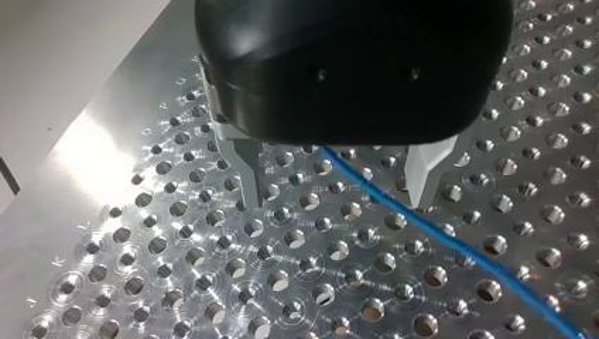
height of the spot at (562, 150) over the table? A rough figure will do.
0.00 m
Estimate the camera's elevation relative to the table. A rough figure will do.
0.17 m
